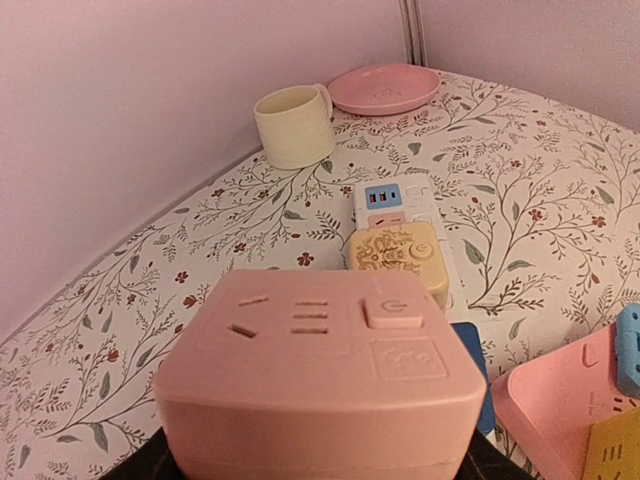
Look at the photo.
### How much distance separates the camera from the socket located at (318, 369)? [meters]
0.057 m

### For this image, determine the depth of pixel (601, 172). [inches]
12.4 in

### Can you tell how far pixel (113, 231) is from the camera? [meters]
0.453 m

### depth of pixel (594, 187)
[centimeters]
30.3 cm

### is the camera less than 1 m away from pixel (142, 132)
yes

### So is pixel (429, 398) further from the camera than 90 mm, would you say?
no

